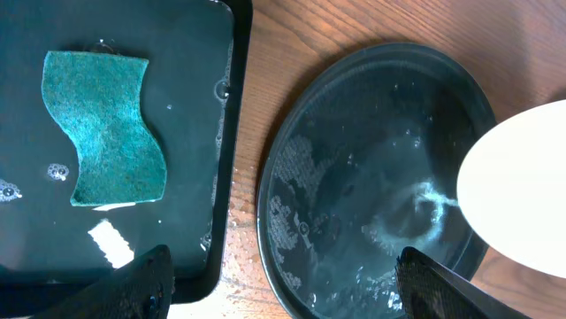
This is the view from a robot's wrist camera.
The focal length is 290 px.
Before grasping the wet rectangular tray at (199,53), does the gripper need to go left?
Yep.
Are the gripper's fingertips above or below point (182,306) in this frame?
Above.
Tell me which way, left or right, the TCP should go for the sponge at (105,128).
left
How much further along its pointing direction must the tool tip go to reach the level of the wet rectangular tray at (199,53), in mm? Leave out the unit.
202
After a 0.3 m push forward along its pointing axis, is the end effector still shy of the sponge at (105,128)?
Nope.
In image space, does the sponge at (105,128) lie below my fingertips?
Nope.
